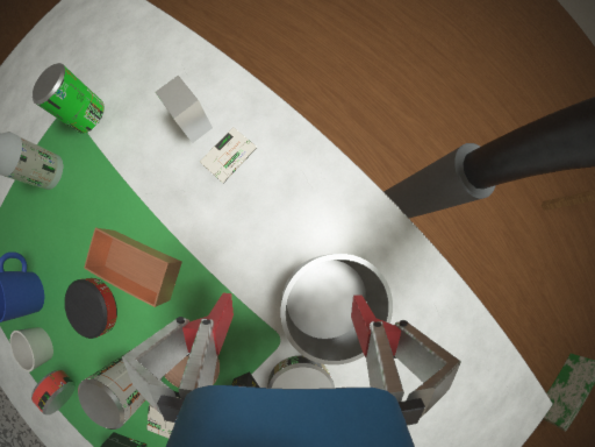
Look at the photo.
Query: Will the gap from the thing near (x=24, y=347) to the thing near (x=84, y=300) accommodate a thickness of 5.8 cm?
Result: yes
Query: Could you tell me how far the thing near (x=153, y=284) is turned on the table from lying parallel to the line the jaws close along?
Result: 19 degrees
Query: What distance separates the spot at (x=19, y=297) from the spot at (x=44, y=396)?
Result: 15.2 cm
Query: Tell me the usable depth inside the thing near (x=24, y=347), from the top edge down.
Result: 5.1 cm
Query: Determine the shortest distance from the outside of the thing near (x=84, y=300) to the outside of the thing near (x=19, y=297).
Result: 8.1 cm
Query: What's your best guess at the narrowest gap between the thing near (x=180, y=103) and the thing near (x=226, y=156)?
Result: 2.5 cm
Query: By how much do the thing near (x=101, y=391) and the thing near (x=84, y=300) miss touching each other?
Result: 4.0 cm
